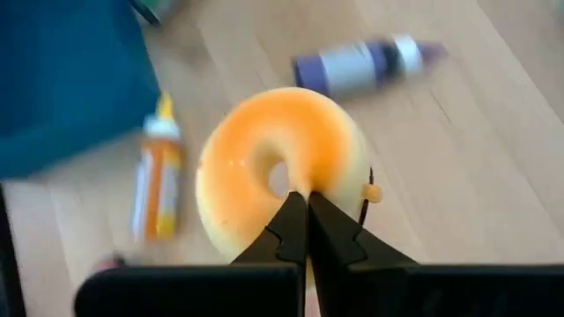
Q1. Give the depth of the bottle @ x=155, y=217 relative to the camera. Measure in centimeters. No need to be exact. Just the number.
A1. 21

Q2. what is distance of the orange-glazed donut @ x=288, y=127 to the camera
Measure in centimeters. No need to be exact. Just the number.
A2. 12

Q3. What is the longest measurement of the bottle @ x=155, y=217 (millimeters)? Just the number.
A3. 122

